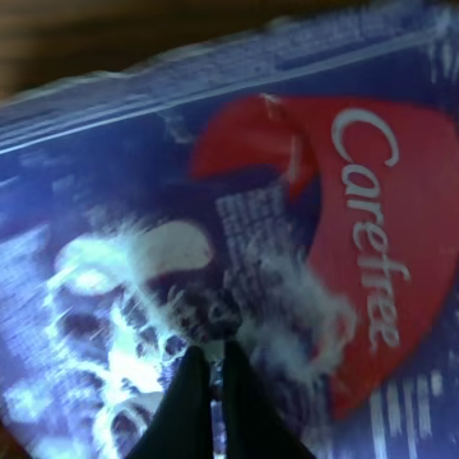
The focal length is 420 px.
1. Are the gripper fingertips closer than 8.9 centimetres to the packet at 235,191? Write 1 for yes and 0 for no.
1
